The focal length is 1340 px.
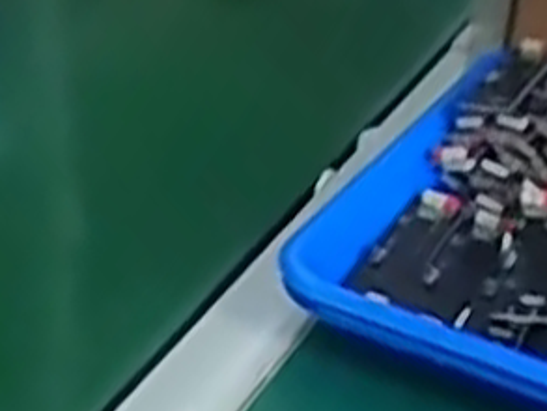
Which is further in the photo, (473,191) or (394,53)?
(394,53)

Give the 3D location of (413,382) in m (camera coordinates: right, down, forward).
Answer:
(0.053, 0.067, 0.505)

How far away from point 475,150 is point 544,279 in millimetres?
95

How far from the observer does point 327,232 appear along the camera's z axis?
0.547 m

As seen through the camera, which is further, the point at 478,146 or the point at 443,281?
the point at 478,146

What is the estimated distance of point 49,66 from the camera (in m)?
1.015

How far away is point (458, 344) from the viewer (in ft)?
1.600

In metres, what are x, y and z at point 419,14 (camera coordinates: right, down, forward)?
(0.109, -0.143, 1.018)

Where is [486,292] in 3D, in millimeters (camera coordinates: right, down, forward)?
(85, 35, 540)

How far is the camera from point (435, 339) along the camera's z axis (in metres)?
0.490

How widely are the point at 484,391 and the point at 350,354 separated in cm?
5.5

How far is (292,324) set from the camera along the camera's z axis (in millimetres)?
524

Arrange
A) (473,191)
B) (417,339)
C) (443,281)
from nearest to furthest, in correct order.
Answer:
(417,339)
(443,281)
(473,191)

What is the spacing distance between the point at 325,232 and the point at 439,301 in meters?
0.054

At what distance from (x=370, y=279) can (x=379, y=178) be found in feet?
0.227

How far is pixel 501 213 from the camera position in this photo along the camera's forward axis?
58.8 cm

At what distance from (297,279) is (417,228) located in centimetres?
8.9

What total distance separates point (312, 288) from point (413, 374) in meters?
0.050

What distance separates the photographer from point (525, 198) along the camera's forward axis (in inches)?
23.46

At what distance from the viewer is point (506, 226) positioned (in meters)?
0.578

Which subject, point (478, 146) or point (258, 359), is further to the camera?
point (478, 146)

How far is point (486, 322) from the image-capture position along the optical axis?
517 mm

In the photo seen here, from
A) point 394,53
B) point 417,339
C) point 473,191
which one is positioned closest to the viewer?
point 417,339
